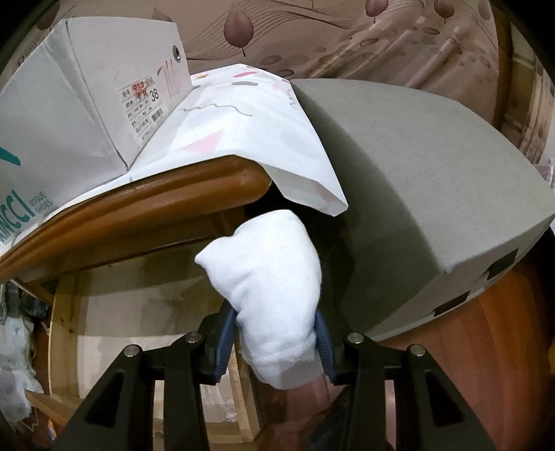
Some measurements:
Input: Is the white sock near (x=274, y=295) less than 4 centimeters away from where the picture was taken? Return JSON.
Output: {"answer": false}
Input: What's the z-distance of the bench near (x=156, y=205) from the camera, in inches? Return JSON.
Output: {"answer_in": 3.9}
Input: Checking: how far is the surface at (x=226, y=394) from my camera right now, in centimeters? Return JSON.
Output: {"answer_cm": 20.6}
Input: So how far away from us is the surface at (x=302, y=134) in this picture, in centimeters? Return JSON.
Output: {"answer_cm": 14.9}
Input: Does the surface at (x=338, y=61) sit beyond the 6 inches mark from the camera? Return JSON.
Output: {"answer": true}
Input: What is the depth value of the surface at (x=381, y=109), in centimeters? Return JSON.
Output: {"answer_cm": 19.9}
